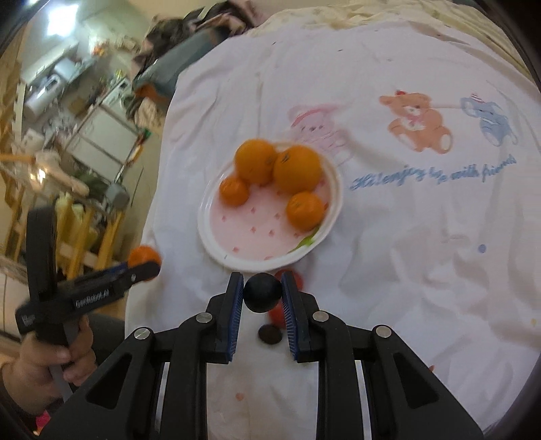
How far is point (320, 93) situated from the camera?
0.319m

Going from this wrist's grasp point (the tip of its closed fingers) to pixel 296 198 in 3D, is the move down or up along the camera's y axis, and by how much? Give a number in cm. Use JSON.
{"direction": "up", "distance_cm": 6.6}

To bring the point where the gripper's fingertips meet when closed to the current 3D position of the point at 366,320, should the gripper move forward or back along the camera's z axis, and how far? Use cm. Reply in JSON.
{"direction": "forward", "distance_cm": 3.6}

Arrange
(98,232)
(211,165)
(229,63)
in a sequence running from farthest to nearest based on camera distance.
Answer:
(98,232)
(229,63)
(211,165)

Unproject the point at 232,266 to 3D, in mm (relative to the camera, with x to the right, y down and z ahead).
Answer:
(-34, 47, 232)

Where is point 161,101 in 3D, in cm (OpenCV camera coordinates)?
(-26.7, -32.6, 43.4)

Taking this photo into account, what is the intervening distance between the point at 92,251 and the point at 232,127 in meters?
1.807

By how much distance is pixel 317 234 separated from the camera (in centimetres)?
21.6

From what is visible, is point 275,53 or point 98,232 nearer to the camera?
point 275,53

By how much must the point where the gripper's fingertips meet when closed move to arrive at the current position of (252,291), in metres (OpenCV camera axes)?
(-0.007, 0.002, -0.011)

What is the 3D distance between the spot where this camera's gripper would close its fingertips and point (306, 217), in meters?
0.113

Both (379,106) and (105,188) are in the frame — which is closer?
(379,106)

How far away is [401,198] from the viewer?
0.627 ft

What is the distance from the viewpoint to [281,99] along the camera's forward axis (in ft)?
1.160

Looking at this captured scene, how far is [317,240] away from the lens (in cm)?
20.9

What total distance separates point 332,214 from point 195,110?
1.363ft

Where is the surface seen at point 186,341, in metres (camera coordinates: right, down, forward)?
(-0.028, 0.043, 0.065)

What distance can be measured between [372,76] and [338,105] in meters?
0.115

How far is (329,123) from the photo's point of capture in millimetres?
282

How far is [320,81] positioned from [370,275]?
1.201 ft

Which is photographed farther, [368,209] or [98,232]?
[98,232]

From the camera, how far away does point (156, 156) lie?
1691 mm

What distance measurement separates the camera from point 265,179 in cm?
27.7

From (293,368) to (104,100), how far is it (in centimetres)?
296.5

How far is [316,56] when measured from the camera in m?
0.370

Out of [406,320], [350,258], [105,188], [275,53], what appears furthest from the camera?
[105,188]

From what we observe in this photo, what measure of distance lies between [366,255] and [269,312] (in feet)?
0.383
